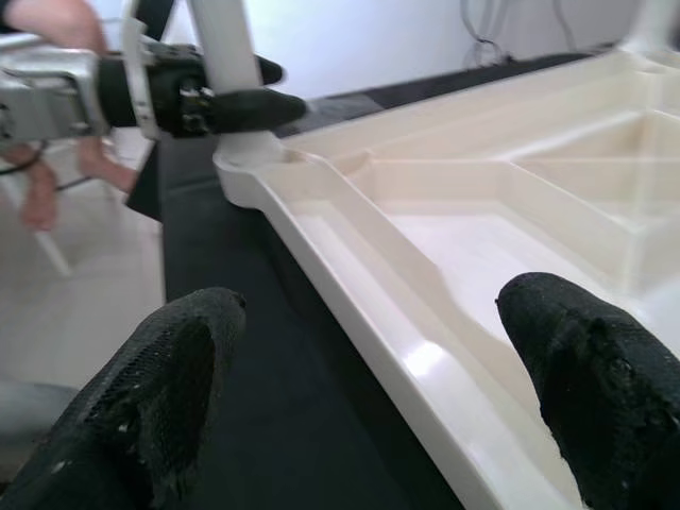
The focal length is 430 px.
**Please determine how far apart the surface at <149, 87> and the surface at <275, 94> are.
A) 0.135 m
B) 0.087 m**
B

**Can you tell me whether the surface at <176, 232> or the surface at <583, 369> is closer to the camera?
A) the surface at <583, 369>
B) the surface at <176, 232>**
A

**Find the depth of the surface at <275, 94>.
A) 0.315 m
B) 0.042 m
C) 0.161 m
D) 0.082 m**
A

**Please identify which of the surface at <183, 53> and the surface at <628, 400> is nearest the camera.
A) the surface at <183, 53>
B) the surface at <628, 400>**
B

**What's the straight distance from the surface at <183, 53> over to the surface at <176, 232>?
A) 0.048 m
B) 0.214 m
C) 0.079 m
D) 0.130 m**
D

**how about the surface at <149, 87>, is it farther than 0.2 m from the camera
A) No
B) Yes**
B

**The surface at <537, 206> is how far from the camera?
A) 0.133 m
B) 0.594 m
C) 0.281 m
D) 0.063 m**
C

